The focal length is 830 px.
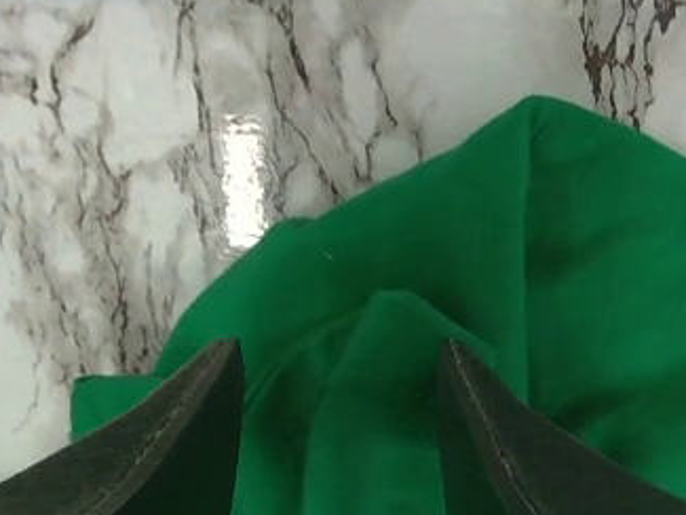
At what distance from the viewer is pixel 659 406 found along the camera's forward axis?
18.9 cm

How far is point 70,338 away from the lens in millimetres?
244

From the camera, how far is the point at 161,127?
0.716 ft

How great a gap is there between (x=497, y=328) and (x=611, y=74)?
67 millimetres

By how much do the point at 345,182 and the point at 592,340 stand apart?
72 mm

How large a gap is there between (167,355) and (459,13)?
0.111m

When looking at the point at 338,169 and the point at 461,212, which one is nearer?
the point at 461,212

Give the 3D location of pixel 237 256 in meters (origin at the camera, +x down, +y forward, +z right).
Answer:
(0.000, 0.224, -0.028)

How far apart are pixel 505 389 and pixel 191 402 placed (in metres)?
0.044

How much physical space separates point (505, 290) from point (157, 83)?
106 mm

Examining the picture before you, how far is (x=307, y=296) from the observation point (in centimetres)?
18.4

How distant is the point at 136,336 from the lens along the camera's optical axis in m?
0.238

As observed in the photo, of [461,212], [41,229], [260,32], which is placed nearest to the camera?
[461,212]

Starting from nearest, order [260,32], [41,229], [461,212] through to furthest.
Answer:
1. [461,212]
2. [260,32]
3. [41,229]

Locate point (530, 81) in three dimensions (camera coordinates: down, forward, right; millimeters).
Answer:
(-42, 194, 44)

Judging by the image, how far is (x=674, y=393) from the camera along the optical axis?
188 millimetres

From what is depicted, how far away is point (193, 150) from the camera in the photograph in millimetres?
218

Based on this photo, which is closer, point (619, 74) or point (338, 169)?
point (619, 74)

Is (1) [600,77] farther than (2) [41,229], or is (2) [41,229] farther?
(2) [41,229]

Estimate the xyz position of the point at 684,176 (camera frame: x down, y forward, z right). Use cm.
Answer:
(-1.9, 18.8, 7.9)

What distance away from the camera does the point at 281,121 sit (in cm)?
21.0

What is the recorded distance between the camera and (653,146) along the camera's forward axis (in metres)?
0.188

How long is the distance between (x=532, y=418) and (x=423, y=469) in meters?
0.086
